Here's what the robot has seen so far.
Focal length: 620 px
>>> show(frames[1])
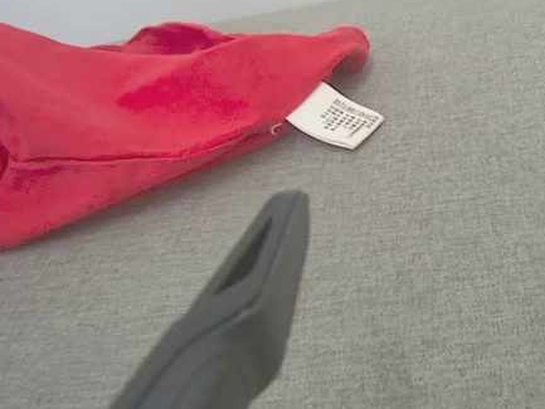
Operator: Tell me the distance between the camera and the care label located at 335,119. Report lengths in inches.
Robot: 10.2 inches.
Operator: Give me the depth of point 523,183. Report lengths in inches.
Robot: 7.9 inches.
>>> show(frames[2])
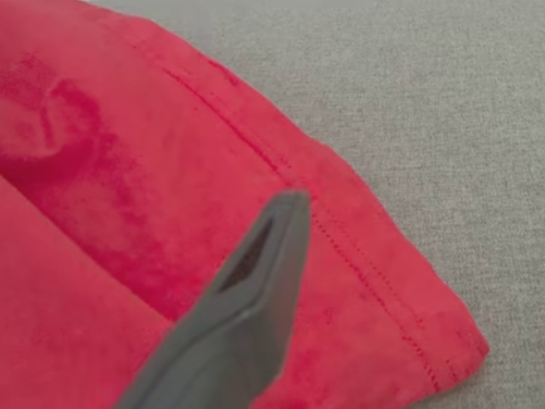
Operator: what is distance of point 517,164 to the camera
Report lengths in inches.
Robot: 8.5 inches.
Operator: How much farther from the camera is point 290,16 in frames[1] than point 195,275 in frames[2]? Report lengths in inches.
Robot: 7.8 inches.
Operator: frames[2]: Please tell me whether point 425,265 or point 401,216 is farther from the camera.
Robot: Point 401,216.
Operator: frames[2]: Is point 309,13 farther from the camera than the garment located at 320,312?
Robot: Yes.
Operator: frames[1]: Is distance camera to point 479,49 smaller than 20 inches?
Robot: Yes.
